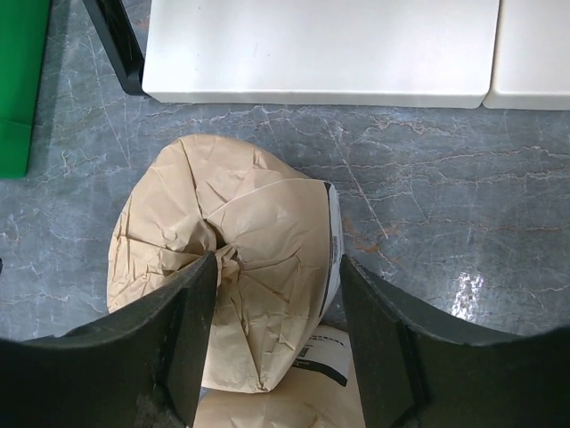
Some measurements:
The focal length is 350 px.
Please find the distance between the green tray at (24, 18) and the gripper's fingertips. [mm] Tell me briefly.
Answer: Distance from the fingertips to the green tray: 326 mm.
My fingers vs the tan paper-wrapped paper towel roll at (215, 193): how far apart, left to right? [mm] Use a full sentence.
Answer: Compared with the fingertips, the tan paper-wrapped paper towel roll at (215, 193) sits off to the side by 26 mm left.
What's the distance to the tan paper-wrapped paper towel roll at (215, 193) from the camera position? [mm] Use a full sentence.
Answer: The tan paper-wrapped paper towel roll at (215, 193) appears at a camera distance of 145 mm.
